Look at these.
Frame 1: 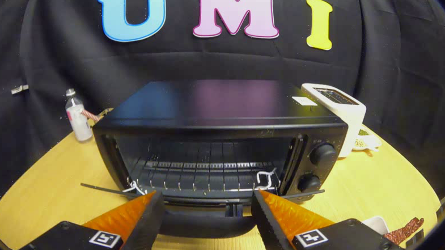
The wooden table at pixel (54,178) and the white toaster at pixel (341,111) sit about 71.9cm from each other.
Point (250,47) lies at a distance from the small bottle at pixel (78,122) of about 70.3cm.
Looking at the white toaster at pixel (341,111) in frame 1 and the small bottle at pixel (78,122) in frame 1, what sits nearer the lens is the white toaster.
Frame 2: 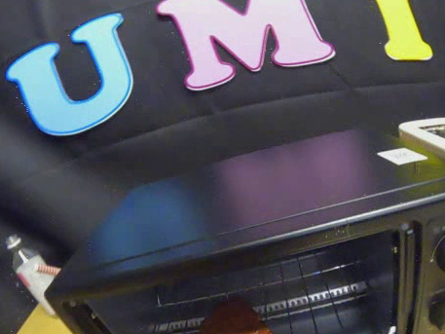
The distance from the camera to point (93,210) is 75.7cm.
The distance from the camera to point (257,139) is 75.0cm.
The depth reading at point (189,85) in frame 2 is 72.1cm.
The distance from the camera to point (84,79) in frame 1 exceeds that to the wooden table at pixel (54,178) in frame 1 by 30.1cm.
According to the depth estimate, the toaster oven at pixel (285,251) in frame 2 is 16.7cm from the camera.
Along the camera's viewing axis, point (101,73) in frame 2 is 70.0cm out.
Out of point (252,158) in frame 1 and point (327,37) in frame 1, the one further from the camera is point (327,37) in frame 1.
